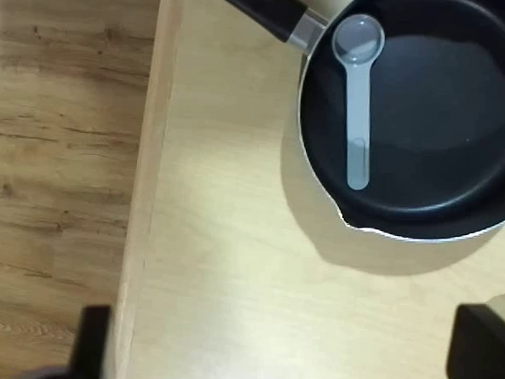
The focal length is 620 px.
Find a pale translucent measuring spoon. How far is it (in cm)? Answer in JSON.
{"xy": [359, 34], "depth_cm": 52.8}
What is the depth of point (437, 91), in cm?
53.4
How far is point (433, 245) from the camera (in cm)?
57.1
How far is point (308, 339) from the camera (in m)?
0.614
